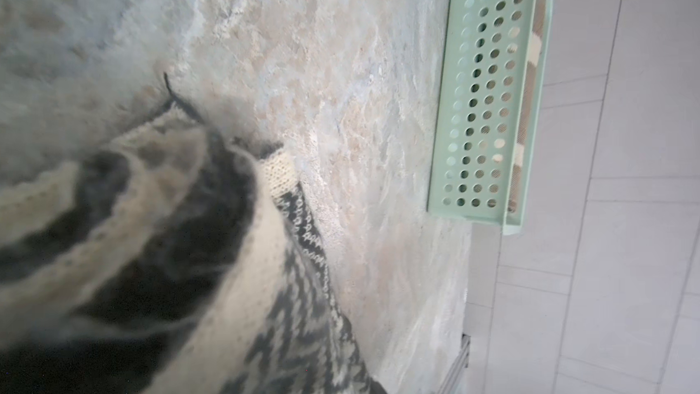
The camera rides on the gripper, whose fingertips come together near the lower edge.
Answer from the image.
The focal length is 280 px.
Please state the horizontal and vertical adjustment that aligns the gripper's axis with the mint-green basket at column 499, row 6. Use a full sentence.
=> The sideways and vertical offset from the gripper's axis to the mint-green basket at column 499, row 6 is 19.4 cm right and 15.3 cm up.
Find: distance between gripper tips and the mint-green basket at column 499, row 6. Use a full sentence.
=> The gap from the gripper tips to the mint-green basket is around 38.3 cm.
